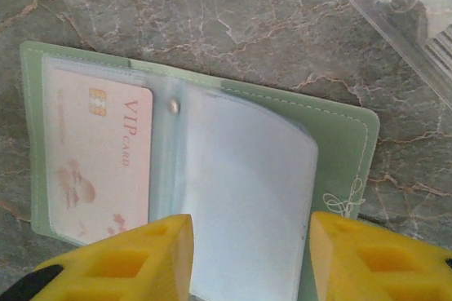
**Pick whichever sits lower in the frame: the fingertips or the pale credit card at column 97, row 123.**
The fingertips are lower in the frame.

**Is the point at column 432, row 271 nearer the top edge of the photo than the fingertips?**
No.

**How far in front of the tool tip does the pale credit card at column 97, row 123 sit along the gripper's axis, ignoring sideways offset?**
Estimated 54 millimetres.

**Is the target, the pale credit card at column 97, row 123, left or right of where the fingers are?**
Easy: left.

